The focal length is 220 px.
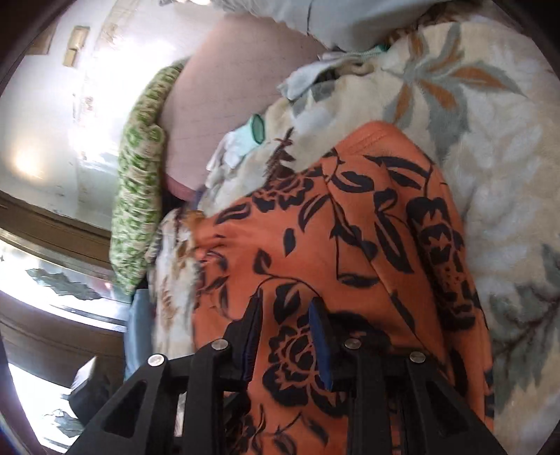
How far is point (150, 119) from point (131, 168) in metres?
0.115

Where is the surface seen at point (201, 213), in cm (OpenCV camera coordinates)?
(-16.8, -6.7, 41.3)

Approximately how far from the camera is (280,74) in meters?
0.259

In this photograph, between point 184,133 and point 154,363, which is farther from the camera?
point 184,133

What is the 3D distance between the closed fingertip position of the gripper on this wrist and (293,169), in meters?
0.150

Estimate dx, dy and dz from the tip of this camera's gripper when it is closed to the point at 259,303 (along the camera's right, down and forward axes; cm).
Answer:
(-1.4, -0.7, -2.0)

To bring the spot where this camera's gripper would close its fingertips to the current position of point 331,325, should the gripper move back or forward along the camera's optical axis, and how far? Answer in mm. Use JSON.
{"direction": "back", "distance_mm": 39}

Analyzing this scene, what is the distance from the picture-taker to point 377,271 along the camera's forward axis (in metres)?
0.086

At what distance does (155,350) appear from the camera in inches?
19.48

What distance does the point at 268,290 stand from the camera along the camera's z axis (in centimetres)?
13.5

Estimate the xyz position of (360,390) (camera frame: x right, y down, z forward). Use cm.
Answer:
(2.4, 4.4, 5.2)

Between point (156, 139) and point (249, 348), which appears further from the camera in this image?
point (156, 139)

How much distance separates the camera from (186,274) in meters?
0.396

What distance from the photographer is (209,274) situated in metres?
0.190

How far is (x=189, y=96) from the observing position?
31.2 cm

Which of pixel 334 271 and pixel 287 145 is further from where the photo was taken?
pixel 287 145

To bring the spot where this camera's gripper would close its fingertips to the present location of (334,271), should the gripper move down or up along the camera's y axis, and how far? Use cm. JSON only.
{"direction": "up", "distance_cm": 2.4}

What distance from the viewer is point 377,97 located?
15.2cm

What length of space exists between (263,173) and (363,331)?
0.775 feet

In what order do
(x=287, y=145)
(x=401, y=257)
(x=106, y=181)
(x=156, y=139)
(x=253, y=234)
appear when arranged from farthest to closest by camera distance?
(x=106, y=181) > (x=156, y=139) > (x=287, y=145) > (x=253, y=234) > (x=401, y=257)

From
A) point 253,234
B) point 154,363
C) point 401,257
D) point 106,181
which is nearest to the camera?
point 154,363

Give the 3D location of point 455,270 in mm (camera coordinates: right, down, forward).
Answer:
(78, 11, 74)

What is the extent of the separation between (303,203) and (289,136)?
6.23 inches

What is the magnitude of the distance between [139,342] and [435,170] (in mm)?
761

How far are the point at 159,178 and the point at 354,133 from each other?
0.487 meters

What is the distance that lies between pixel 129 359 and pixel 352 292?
0.857m

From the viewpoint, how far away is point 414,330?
71mm
